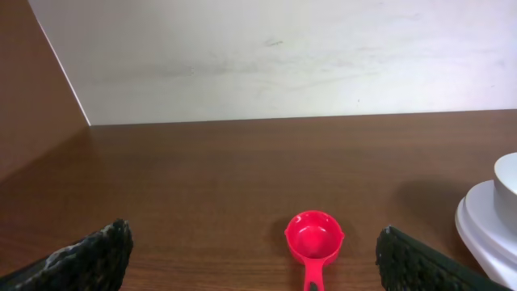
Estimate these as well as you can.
### How far ahead along the tool axis is the scoop from the TCP?
Roughly 15.1 cm.

### whats the distance gripper tips -> the white bowl seen at <505, 168>
Roughly 29.6 cm.

### left or right of the jaws: the scoop
Right.

